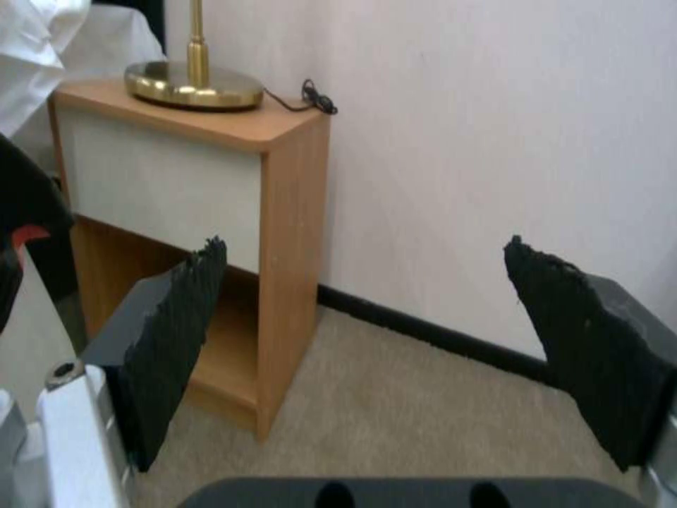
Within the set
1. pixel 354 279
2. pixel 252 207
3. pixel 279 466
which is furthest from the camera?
pixel 354 279

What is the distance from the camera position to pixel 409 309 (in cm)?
92.8

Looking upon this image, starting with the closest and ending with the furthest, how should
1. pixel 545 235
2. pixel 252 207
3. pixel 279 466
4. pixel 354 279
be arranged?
pixel 252 207 < pixel 279 466 < pixel 545 235 < pixel 354 279

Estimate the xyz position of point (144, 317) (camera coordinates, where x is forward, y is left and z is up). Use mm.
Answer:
(81, 46, -11)

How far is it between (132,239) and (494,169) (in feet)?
2.641

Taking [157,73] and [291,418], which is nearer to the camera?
[157,73]

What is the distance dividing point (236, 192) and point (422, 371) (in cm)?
57.8

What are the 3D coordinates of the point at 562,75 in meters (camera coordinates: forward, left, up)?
(0.676, -0.442, 0.264)

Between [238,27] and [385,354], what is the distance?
709 mm

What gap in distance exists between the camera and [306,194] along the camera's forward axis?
2.189ft

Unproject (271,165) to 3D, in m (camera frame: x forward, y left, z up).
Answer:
(0.493, 0.097, 0.095)

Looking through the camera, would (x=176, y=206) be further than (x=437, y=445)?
No

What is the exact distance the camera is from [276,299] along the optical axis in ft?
1.986

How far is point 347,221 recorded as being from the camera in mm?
903

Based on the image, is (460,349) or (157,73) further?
(460,349)

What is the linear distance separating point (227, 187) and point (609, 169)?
74.2 cm

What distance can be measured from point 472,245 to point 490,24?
0.358 metres

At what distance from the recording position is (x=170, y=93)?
0.525 m

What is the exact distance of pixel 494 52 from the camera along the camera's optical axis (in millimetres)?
698

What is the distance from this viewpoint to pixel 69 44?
640 mm

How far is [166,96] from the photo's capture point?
0.526m

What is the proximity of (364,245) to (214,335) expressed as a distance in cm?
40.5

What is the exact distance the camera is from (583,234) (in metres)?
0.744
